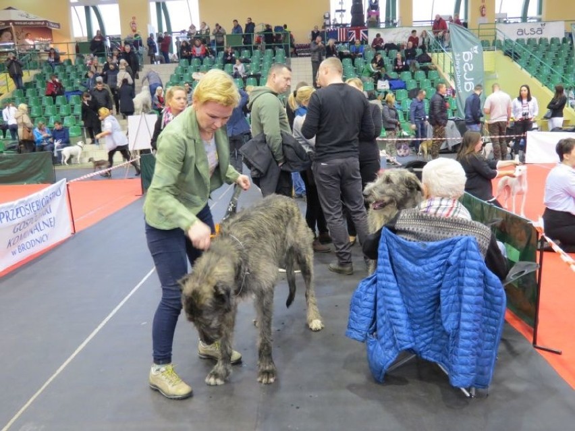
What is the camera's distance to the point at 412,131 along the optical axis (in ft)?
42.7

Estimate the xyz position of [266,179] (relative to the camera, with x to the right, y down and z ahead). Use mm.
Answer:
(-187, -315, 4348)

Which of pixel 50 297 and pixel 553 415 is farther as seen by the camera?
pixel 50 297

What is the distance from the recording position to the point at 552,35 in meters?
18.9

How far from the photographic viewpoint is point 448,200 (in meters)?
2.56

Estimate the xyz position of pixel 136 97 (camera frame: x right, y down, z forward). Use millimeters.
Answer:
(-3697, -2894, 12094)

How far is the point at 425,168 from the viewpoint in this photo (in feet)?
8.61

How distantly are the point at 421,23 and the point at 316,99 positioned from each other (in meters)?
20.0

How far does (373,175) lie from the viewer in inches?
191

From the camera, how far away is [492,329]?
2.39m

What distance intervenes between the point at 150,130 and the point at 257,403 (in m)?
8.34

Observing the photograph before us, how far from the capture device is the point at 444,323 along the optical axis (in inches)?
93.9

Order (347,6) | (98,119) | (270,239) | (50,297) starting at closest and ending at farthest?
(270,239) < (50,297) < (98,119) < (347,6)

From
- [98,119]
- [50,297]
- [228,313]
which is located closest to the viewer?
[228,313]

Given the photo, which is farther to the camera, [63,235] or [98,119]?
[98,119]

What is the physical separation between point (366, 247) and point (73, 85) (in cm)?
1703

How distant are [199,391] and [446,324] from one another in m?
1.37

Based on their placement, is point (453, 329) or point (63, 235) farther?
point (63, 235)

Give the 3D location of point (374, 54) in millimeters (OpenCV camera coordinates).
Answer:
(3013, -5538, 17016)

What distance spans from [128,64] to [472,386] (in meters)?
16.2

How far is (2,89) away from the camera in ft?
58.0

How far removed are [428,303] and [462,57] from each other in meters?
10.6

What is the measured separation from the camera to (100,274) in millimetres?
4629
